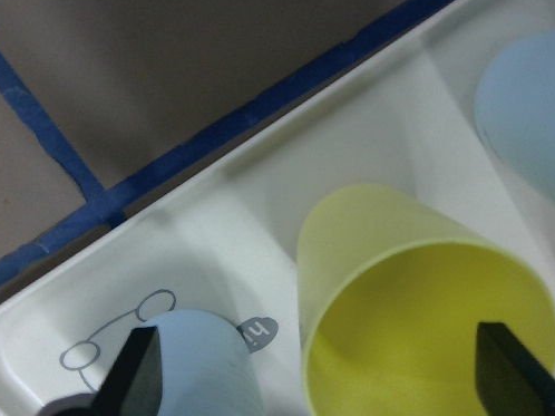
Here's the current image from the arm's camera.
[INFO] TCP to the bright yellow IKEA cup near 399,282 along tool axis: 5.3 centimeters.
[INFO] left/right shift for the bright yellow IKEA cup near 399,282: 3.8 centimeters to the right.
